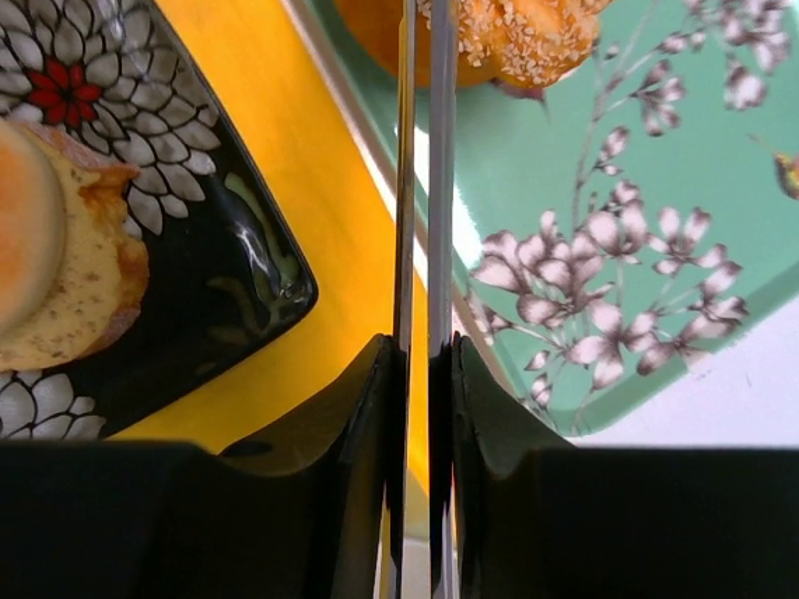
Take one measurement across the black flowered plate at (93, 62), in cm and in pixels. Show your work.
True size: about 18.0 cm
Edges: (158, 10), (158, 409)
Size in pixels = 409 - 10 = 399 px
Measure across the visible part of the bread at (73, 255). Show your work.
True size: about 9.6 cm
Edges: (72, 358), (75, 141)
Size in pixels = sqrt((75 - 72)^2 + (358 - 141)^2) = 217 px
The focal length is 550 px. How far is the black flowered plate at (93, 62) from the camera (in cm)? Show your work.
Depth = focal length * true size / size in pixels = 550 * 18.0 / 399 = 24.8 cm
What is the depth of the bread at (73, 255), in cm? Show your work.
Depth = focal length * true size / size in pixels = 550 * 9.6 / 217 = 24.3 cm
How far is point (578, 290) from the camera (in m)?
0.334
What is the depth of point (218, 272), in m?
0.267
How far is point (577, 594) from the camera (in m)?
0.030
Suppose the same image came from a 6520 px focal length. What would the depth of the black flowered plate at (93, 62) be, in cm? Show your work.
Depth = focal length * true size / size in pixels = 6520 * 18.0 / 399 = 294.1 cm
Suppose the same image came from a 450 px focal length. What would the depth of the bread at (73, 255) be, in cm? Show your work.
Depth = focal length * true size / size in pixels = 450 * 9.6 / 217 = 19.9 cm
